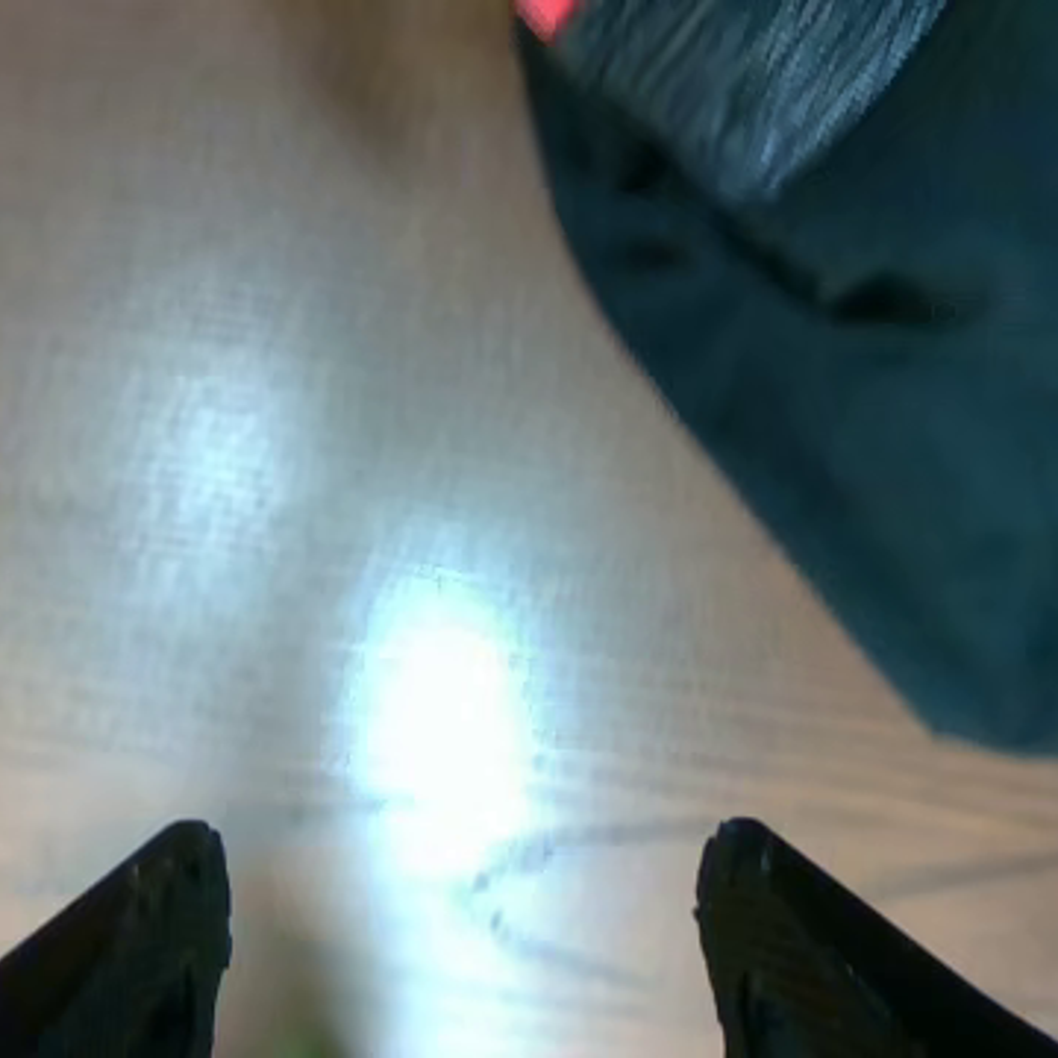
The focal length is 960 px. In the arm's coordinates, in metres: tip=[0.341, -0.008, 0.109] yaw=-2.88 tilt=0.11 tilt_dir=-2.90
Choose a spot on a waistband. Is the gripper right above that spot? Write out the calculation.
Waistband: pixel (756, 74)
Spot straight below the gripper: (404, 435)
Error right in the picture ≈ 0.039 m
Error up in the picture ≈ 0.071 m
Picture right, in the arm's axes = (cos(yaw), sin(yaw)) = (cos(-2.88), sin(-2.88)) = (-0.966, -0.259)
Picture up, in the arm's axes = (-sin(yaw), cos(yaw)) = (0.259, -0.966)
Move = error right × picture right + error up × picture up = 0.039 × (-0.966, -0.259) + 0.071 × (0.259, -0.966) = (-0.019, -0.079) m
Target = tip + move = (0.341, -0.008) + (-0.019, -0.079) = (0.322, -0.087) m
Distance to move = √((-0.019)² + (-0.079)²) = 0.081 m
Lined up (within 0.02 m)? 0.081 ≥ 0.02, so no
